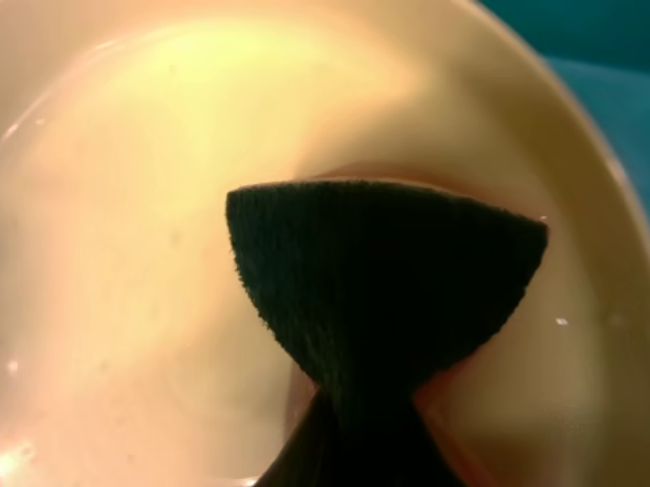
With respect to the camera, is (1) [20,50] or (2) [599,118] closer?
(2) [599,118]

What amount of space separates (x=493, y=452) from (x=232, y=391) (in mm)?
62

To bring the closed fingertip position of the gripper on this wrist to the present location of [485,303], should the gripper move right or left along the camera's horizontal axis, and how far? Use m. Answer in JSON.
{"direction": "right", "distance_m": 0.021}

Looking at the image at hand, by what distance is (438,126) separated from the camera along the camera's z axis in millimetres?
97

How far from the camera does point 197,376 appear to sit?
11.0cm

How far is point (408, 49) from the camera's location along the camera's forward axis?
0.096 m

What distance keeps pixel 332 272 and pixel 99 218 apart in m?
0.076

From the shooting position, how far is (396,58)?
0.098 meters

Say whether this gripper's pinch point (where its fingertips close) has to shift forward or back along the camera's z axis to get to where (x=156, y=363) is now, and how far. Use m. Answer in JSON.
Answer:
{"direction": "forward", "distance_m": 0.018}

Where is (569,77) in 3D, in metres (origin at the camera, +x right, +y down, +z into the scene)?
(0.051, -0.035, 0.088)

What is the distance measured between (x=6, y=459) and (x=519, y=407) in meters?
0.132

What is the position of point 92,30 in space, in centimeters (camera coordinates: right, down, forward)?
(-5.7, -5.2, 11.2)

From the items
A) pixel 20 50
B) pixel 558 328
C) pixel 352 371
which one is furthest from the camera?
pixel 20 50

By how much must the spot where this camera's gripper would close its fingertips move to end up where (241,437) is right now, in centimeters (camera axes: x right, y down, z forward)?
(-2.7, 1.2, 1.3)

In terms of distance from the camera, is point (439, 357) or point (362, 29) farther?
point (362, 29)

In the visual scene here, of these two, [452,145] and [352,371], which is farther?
[452,145]

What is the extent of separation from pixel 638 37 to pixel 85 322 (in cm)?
14.3

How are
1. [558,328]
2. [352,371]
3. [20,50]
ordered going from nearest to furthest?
[352,371] → [558,328] → [20,50]

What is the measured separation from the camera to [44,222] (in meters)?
0.120

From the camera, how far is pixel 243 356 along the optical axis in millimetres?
108

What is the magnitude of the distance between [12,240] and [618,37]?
152 mm

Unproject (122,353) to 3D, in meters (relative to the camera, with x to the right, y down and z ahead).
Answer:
(-0.051, 0.028, 0.115)

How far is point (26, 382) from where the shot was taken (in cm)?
12.1

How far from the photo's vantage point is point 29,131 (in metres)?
0.120

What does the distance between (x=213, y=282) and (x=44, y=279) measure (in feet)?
0.155

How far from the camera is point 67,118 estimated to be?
117 millimetres

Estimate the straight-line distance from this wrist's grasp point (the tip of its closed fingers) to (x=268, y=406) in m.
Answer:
0.024
